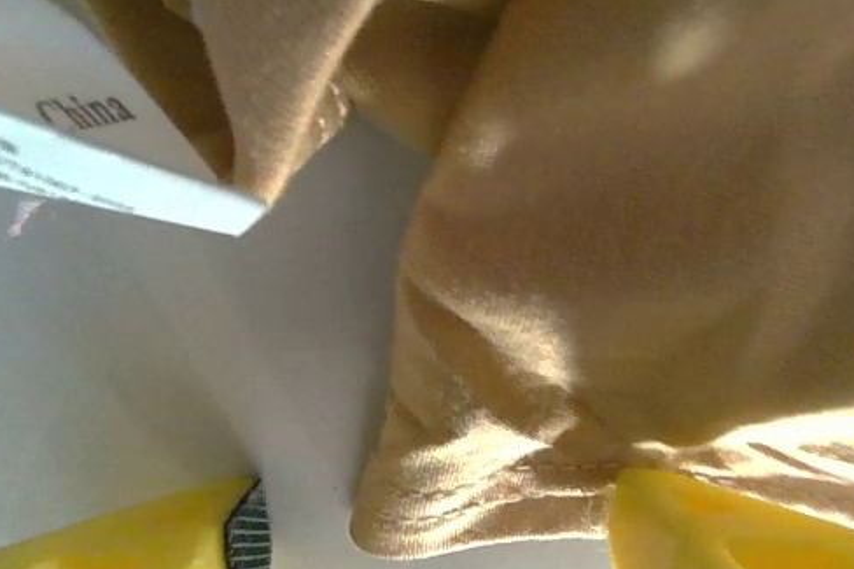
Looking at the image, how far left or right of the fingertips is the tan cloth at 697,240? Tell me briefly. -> My estimate is 1.1 in to the right.
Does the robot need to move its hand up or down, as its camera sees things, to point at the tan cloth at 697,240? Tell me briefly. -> Move up in the image.
